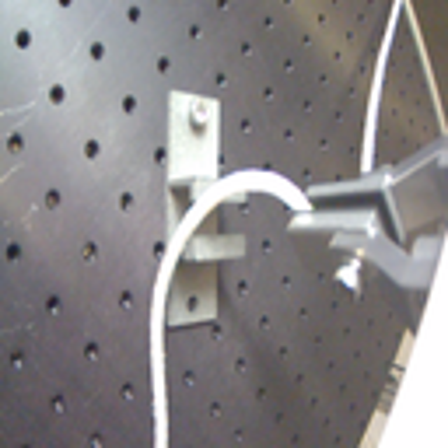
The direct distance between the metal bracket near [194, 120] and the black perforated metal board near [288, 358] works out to 130 mm.
